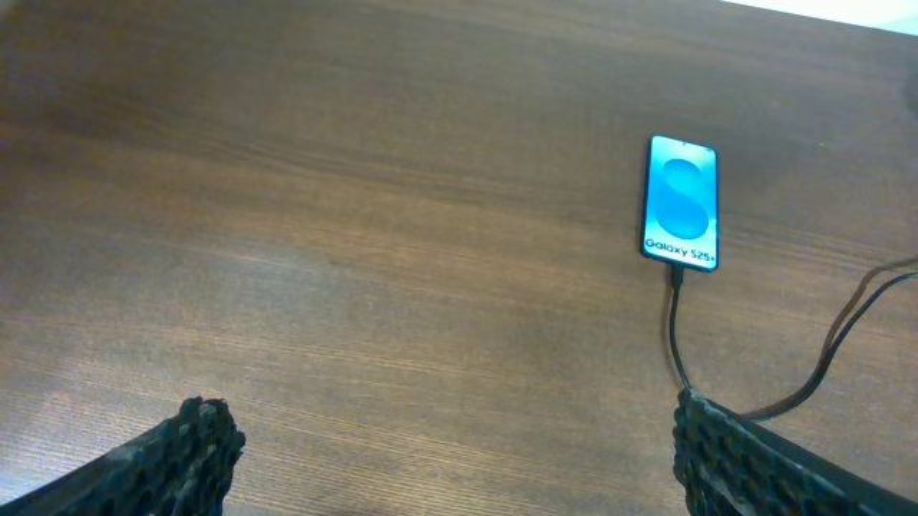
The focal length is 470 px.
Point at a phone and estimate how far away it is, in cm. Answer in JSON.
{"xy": [680, 241], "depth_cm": 45.7}
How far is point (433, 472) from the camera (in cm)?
35.2
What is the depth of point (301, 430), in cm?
35.5
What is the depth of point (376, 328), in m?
0.396
